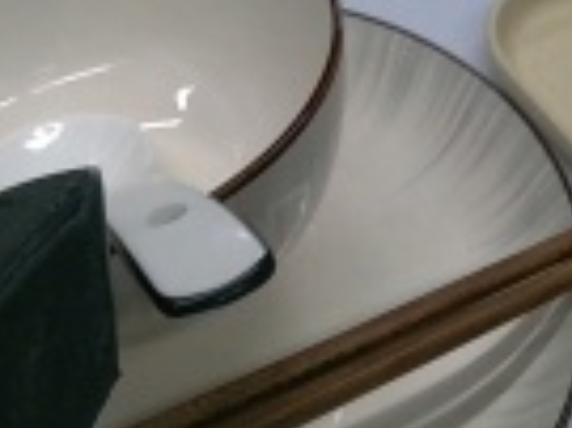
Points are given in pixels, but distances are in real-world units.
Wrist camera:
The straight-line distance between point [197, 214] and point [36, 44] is 11 cm.
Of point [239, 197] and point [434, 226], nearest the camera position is point [239, 197].
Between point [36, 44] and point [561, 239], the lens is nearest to point [561, 239].
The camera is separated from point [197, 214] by 14 cm.
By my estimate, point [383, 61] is 25 cm from the camera.
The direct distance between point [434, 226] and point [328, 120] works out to 6 cm.
